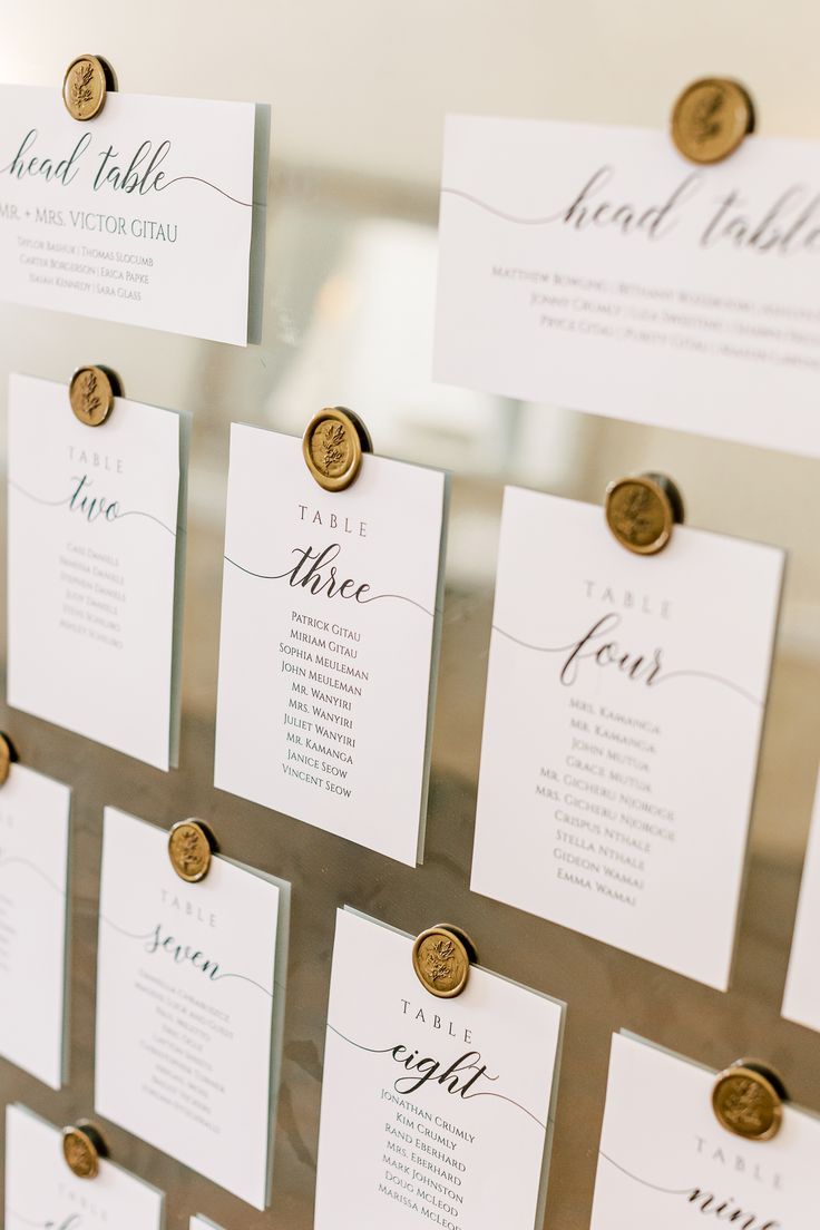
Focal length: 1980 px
[request] For this image, determine the depth of the gold wax seal at (712, 119). In inches, please. Leave out the unit.
[reply] 24.0
[request] Tell me the distance between the camera and the white place card at (624, 732). In inches, please. Leave out the unit.
[reply] 26.1
[request] Give the 3D distance separating point (728, 462) and the wax seal with leaf design at (643, 511). In inches, please. Leave out the unit.
[reply] 1.3
[request] Please report the distance between the lens and point (174, 117). In inches, please. Leave out the unit.
[reply] 28.9
